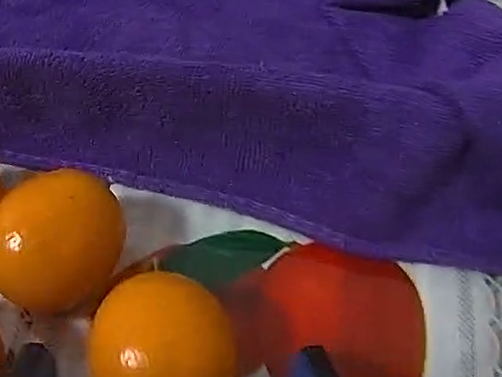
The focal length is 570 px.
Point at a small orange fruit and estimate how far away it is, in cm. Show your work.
Position in the image: (159, 353)
Endpoints: (87, 349), (235, 349)
Apparent size = 235 − 87 = 148 px
True size ≈ 3.1 cm
Depth = focal length × true size / apparent size = 570 × 3.1 / 148 = 11.9 cm
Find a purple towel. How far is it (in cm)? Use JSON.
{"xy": [231, 25], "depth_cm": 19.9}
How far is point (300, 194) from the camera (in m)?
0.143
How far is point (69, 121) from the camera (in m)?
0.153
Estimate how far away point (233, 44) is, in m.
0.192
